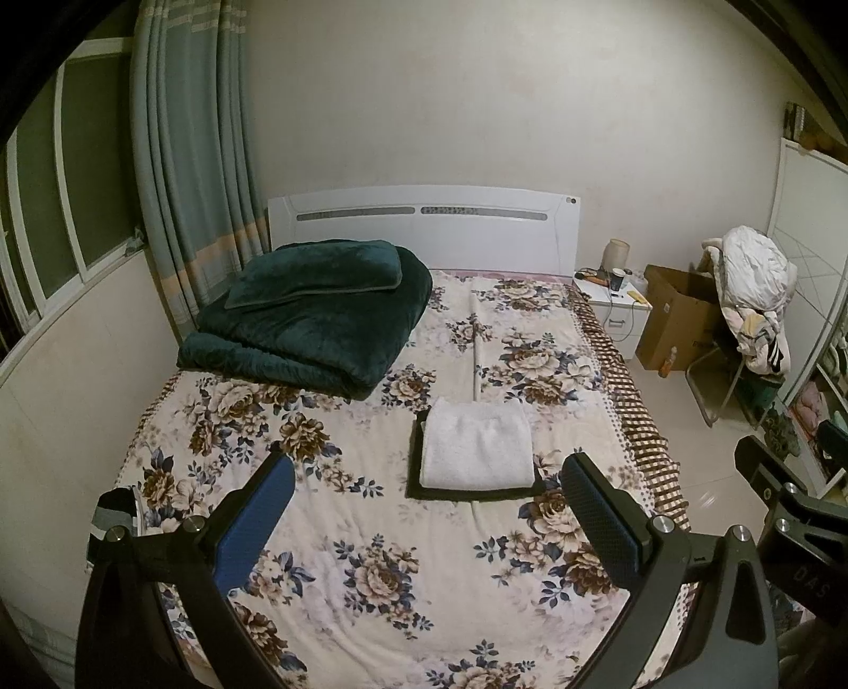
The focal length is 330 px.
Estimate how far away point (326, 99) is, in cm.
122.5
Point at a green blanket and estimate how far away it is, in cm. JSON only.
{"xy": [313, 313], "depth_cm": 99.8}
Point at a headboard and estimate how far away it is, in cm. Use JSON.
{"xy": [424, 226], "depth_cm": 156.9}
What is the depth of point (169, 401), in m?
0.883
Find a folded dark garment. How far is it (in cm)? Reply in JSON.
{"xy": [418, 487], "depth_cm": 71.3}
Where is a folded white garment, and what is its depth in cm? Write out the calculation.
Pixel: (477, 448)
Edges: (423, 443), (533, 448)
Apparent size = √((533 - 423)² + (448 - 443)²) = 110 px
True size ≈ 25.2 cm
Distance = focal length × true size / apparent size = 330 × 25.2 / 110 = 75.6 cm
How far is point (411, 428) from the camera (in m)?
0.860
